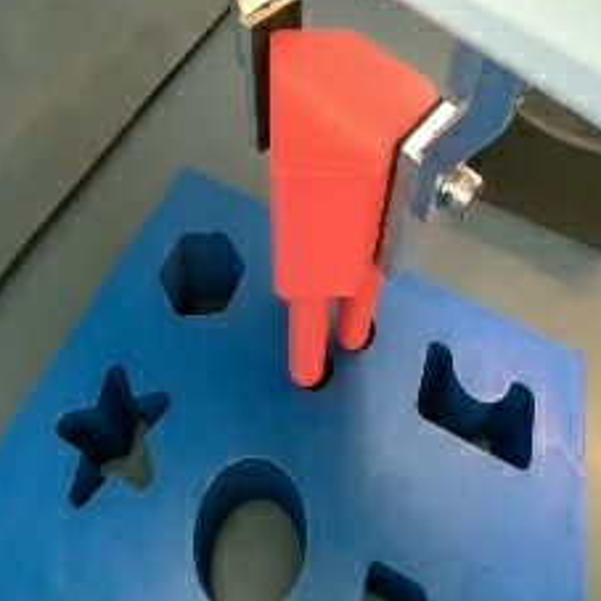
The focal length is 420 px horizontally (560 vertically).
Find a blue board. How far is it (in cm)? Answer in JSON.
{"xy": [440, 462], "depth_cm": 17.2}
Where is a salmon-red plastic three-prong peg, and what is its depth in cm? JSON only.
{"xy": [342, 107], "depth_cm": 12.1}
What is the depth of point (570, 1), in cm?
6.3
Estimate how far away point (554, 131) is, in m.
0.267
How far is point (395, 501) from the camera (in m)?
0.164
